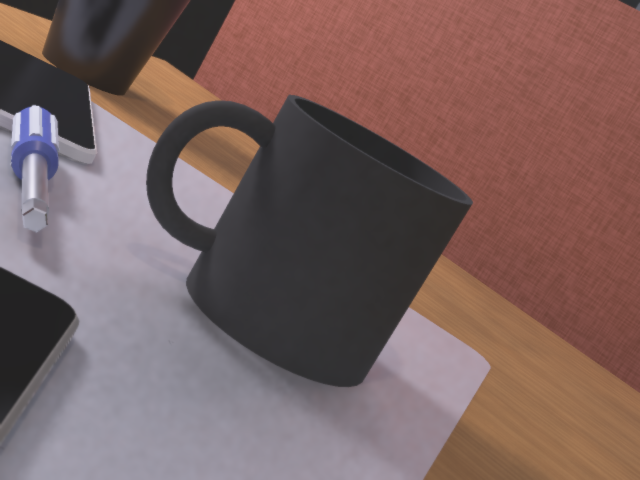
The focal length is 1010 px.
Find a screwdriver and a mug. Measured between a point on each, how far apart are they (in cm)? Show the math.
Screwdriver: pixel (34, 162), depth: about 39.2 cm
Mug: pixel (310, 236), depth: about 36.3 cm
Gap across the image: about 11.2 cm
Depth gap = 39.2 - 36.3 = 2.9 cm
Total distance = sqrt(gap across the image^2 + depth gap^2) = sqrt(11.2^2 + 2.9^2) = 11.6 cm
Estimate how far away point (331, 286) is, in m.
0.37
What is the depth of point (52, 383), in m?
0.27
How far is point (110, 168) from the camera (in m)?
0.49
